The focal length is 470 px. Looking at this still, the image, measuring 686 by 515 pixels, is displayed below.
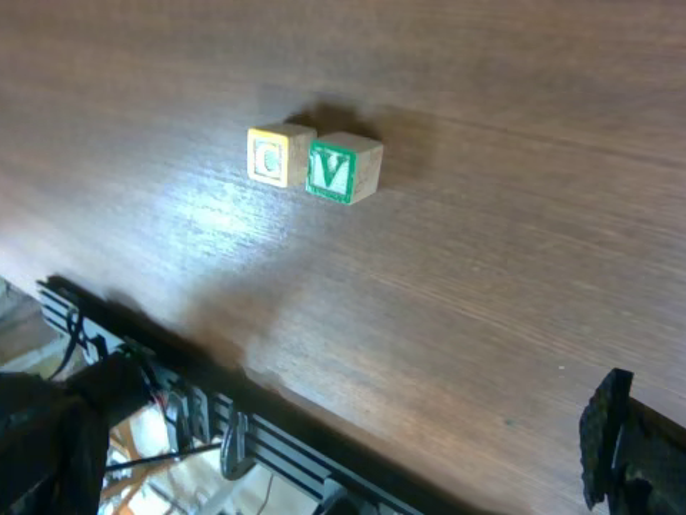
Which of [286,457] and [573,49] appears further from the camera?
[286,457]

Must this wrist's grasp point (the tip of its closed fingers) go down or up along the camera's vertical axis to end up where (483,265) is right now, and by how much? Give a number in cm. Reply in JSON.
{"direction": "up", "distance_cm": 3.0}

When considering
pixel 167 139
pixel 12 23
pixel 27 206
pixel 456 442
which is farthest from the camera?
pixel 27 206

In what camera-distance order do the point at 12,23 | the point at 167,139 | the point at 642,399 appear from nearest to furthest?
the point at 642,399, the point at 167,139, the point at 12,23

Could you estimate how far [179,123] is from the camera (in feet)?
1.122

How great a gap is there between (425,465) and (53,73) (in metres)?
0.457

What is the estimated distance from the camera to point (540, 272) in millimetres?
240

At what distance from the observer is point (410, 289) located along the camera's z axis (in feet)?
0.937

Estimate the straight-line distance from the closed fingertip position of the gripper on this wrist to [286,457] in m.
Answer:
0.323

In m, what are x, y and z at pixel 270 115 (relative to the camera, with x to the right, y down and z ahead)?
(-0.046, -0.091, 0.294)

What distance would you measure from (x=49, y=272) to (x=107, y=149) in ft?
0.811

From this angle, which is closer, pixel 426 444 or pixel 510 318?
pixel 510 318

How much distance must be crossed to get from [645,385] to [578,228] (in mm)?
86

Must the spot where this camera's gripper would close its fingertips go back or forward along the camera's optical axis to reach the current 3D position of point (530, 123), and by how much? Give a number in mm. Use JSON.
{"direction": "forward", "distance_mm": 124}

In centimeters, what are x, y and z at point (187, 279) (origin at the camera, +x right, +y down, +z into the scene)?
(-13.8, 2.0, 40.5)

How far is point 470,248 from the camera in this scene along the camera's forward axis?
0.840ft

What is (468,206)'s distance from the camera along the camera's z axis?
24.8 centimetres

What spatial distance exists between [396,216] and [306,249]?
0.247 ft

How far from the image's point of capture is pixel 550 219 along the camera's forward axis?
0.750ft

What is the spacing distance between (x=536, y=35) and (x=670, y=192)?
8.8 centimetres

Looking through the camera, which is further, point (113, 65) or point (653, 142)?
point (113, 65)

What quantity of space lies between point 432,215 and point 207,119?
0.176 meters

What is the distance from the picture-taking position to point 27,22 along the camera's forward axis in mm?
400

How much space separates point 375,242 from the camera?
0.287 meters

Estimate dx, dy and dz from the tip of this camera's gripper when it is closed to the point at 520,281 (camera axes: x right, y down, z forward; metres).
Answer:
(0.098, -0.022, 0.152)

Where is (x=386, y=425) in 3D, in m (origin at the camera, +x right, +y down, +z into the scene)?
(0.031, 0.122, 0.338)

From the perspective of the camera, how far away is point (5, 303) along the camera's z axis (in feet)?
7.838
